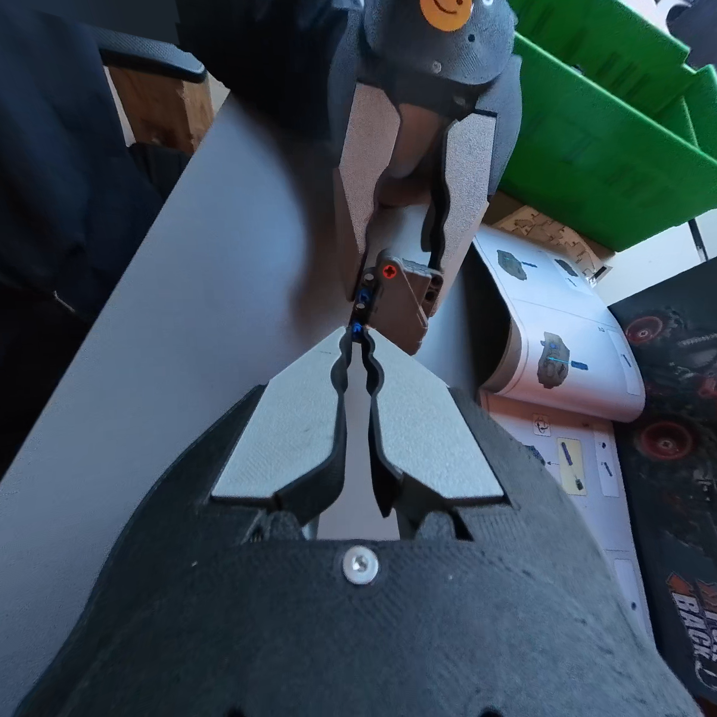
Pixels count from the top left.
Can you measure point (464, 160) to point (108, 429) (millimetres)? 227 millimetres
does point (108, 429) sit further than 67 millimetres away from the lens yes
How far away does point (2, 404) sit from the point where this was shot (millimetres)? 203 millimetres
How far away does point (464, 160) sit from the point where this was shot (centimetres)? 15.2 centimetres
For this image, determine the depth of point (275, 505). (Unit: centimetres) 6.4 centimetres
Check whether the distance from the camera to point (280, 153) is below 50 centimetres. yes
